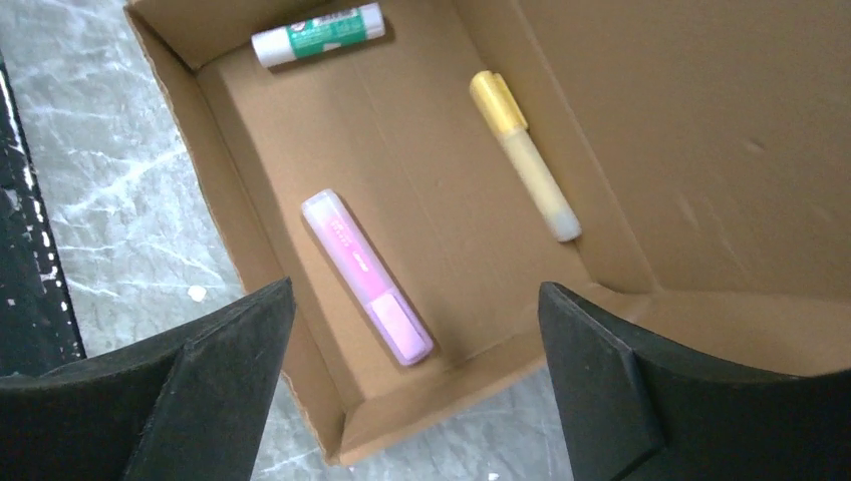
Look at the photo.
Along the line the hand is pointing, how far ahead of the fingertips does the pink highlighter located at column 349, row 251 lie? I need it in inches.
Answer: 3.2 inches.
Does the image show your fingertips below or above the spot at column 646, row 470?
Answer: Above.
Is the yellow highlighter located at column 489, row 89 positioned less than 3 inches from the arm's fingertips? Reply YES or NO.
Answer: NO.
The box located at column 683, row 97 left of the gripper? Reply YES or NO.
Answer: NO.
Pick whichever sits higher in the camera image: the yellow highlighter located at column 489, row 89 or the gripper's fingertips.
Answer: The yellow highlighter located at column 489, row 89.
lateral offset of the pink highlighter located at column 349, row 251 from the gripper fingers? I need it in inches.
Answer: Left 1.8 inches.
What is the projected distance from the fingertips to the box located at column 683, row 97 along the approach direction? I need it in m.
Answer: 0.062 meters.
